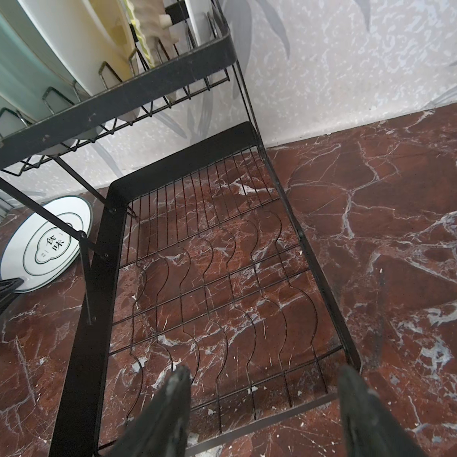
(1) L/R offset to the dish rack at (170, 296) from the tips?
Solution: Just about 5.5 inches to the left.
(2) remaining fingertip advance to the dish rack?
Solution: Looks like 9.3 inches.
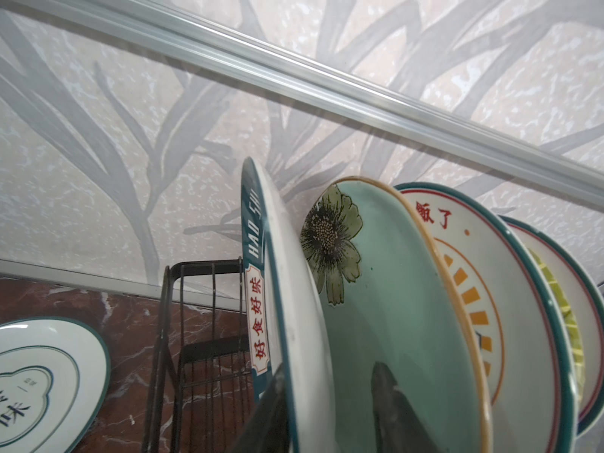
(3) L/R offset to the dish rack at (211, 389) from the tips?
Solution: Just about 6.9 inches to the left.
(4) remaining fingertip advance to the dish rack?
Solution: Looks like 6.7 inches.
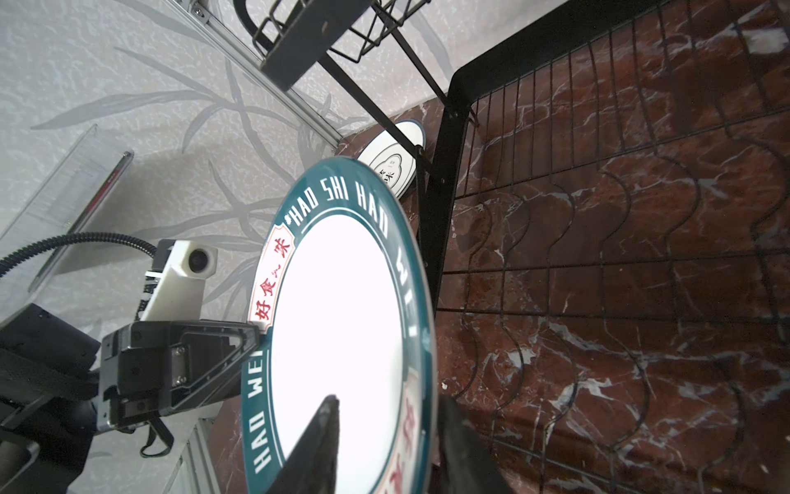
(5) L/R offset to the teal-rimmed white plate at (341, 311) from the tips?
Solution: Just about 1.0 inches to the left.
(6) remaining fingertip advance to the teal-rimmed white plate at (341, 311)?
Solution: Looks like 2.4 inches.
